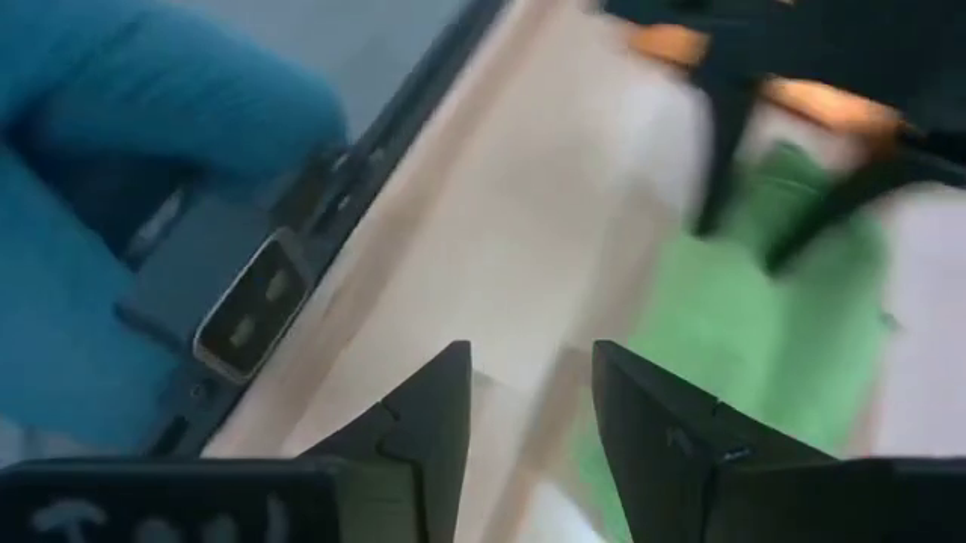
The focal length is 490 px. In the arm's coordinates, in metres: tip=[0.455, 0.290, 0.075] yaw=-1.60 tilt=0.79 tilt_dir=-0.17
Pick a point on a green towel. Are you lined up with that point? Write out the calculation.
Green towel: at (773, 340)
Spot straight below the gripper: (481, 412)
Error right in the picture ~ 0.132 m
Error up in the picture ~ 0.034 m
Picture right, in the arm's axes = (cos(yaw), sin(yaw)) = (cos(-1.60), sin(-1.60)) = (-0.029, -1.000)
Picture up, in the arm's axes = (-sin(yaw), cos(yaw)) = (1.000, -0.029)
Move = error right * picture right + error up * picture up = 0.132 * (-0.029, -1.000) + 0.034 * (1.000, -0.029) = (0.030, -0.133) m
Goal = tip + move = (0.455, 0.290) + (0.030, -0.133) = (0.485, 0.157) m
Length of the move = sqrt(0.030**2 + (-0.133)**2) = 0.136 m
Lined up (within 0.02 m)? 0.136 >= 0.02, so no
